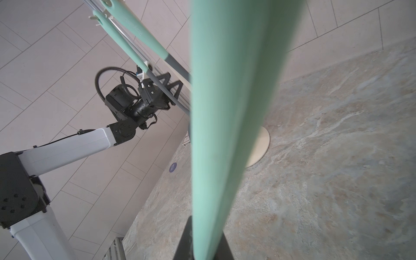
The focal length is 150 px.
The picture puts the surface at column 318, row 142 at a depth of 11.6 inches.
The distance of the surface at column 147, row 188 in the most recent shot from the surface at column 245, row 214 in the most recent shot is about 24.1 inches.
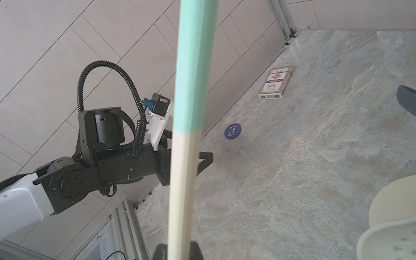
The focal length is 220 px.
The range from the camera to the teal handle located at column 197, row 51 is 2.0 inches.
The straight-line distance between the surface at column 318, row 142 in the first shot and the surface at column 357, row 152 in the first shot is 2.3 inches.
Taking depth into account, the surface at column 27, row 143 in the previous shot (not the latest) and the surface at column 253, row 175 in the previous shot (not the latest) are 31.4 inches apart.
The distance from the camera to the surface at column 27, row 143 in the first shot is 21.3 inches.
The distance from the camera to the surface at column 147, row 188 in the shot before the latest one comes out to 30.8 inches.
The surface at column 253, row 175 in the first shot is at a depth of 14.0 inches.
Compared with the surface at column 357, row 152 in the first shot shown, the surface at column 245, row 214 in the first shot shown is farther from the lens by 2.9 inches.
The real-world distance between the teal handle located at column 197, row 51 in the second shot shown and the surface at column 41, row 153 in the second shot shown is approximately 26.6 inches.
